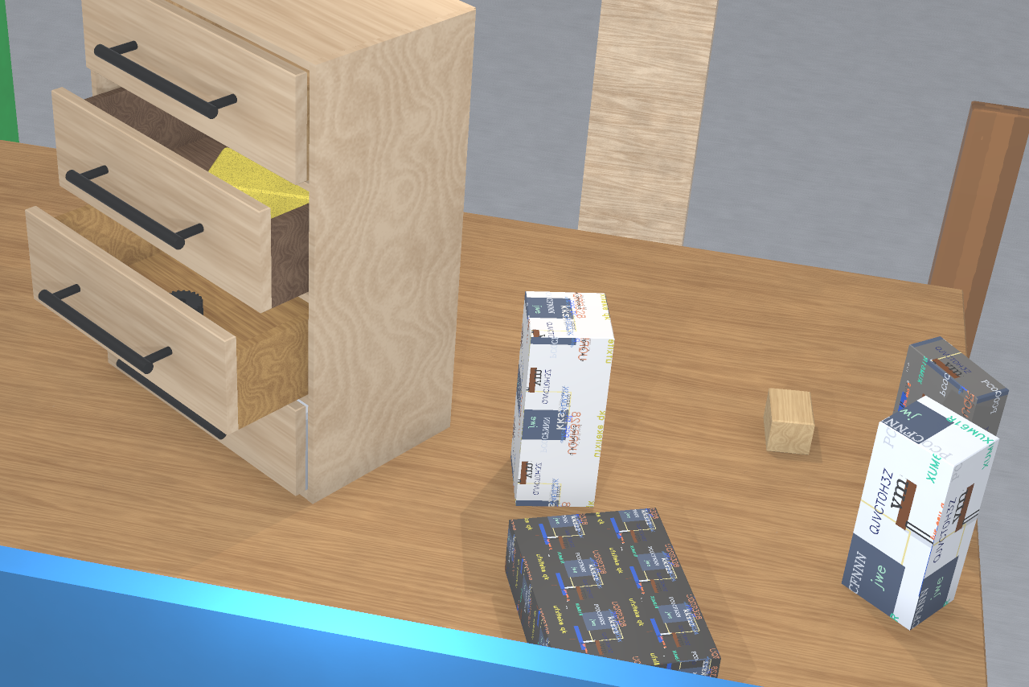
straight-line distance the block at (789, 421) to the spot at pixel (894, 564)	0.8ft
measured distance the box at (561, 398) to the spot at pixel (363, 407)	0.6ft
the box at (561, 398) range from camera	5.0ft
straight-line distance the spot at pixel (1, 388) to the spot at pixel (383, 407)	1.3ft
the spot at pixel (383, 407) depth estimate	5.2ft
